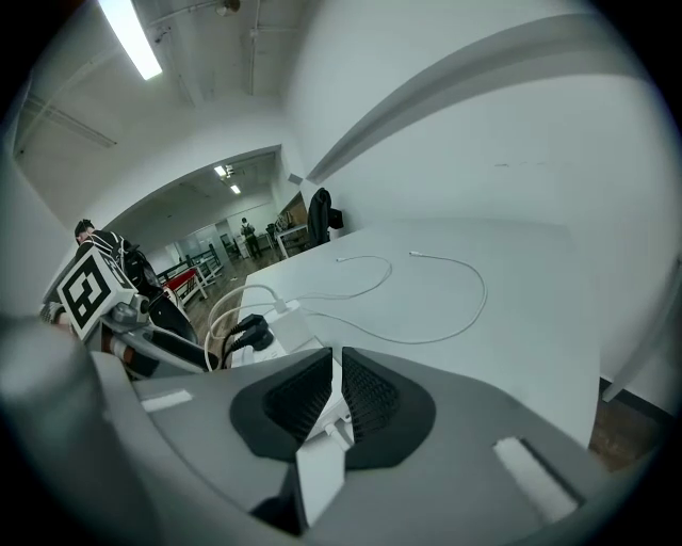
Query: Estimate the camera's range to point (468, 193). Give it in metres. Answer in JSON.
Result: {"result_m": 0.68}
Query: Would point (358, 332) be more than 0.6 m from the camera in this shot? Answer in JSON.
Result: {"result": false}
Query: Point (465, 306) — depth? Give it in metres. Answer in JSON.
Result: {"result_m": 0.21}
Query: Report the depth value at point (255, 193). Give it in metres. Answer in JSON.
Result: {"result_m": 5.12}
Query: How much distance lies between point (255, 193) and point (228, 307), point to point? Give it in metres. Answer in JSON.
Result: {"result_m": 4.55}
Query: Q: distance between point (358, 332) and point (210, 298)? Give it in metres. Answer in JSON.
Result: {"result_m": 4.36}
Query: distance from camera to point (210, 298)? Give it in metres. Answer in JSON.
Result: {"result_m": 3.17}
